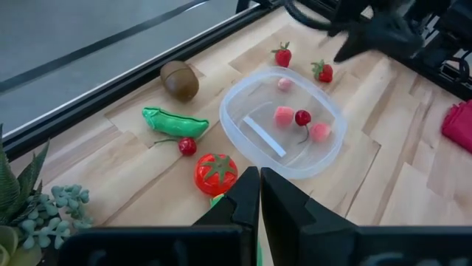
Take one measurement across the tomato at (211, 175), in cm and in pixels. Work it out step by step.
Actual span ≈ 5.1 cm
Edge pixels: (199, 188), (230, 158)
Span in the image = √((230 - 199)² + (188 - 158)²) = 43 px
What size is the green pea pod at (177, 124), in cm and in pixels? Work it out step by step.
Actual span ≈ 8.5 cm
Edge pixels: (143, 116), (203, 131)
Span in the image = √((203 - 143)² + (131 - 116)²) = 62 px
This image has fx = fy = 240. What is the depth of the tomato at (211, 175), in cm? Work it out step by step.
Distance from the camera = focal length · actual span / span in the image = 240 · 5.1 / 43 = 28.5 cm
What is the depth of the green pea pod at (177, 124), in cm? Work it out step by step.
Distance from the camera = focal length · actual span / span in the image = 240 · 8.5 / 62 = 32.9 cm
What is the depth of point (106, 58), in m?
1.49
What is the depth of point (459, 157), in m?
0.43
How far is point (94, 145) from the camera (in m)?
0.31
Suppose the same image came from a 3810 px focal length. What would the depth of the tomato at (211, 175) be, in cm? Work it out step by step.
Distance from the camera = focal length · actual span / span in the image = 3810 · 5.1 / 43 = 451.9 cm
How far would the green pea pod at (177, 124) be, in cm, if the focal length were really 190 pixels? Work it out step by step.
Distance from the camera = focal length · actual span / span in the image = 190 · 8.5 / 62 = 26.0 cm
